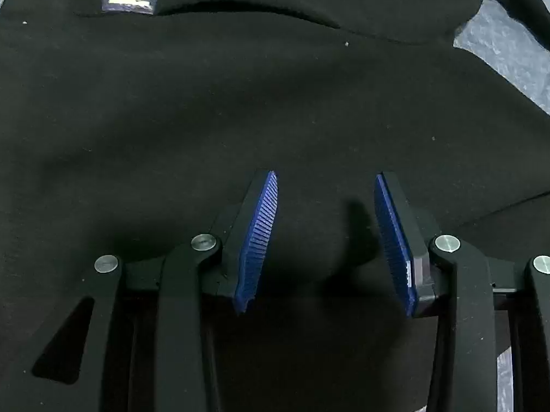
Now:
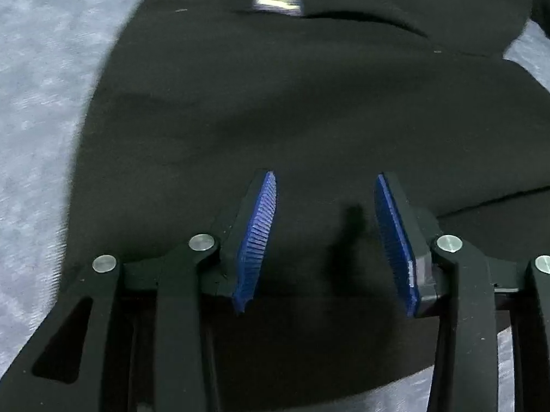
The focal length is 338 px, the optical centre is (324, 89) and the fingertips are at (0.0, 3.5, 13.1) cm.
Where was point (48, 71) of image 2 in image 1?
out of view
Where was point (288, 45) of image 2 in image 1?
[148, 51]
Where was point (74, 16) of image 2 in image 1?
out of view
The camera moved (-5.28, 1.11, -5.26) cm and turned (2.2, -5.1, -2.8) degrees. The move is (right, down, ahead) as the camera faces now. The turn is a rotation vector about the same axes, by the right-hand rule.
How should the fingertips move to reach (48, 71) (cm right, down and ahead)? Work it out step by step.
Same point in image 1: out of view, so can't triangulate
Estimated depth ≈ 13.7 cm
Right of the camera ≈ -15.0 cm
Down from the camera ≈ -1.0 cm
Offset = (right, down, depth) - fingertips = (-15.0, -1.0, 13.7) - (0.0, 3.5, 13.1) = (-15.0, -4.5, 0.6) cm
Between the fingers? no
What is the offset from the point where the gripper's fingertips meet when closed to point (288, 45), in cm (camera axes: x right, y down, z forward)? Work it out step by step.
Same point in image 1: (148, 51)
Lens distortion: too large to triangulate
Estimated depth ≈ 19.0 cm
Right of the camera = (x - centre x) × depth / focal length = (288 - 324) × 19.0 / 338 = -2.0 cm
Down from the camera = (y - centre y) × depth / focal length = (45 - 89) × 19.0 / 338 = -2.5 cm
Offset = (right, down, depth) - fingertips = (-2.0, -2.5, 19.0) - (0.0, 3.5, 13.1) = (-2.0, -6.0, 5.9) cm
Between the fingers? no
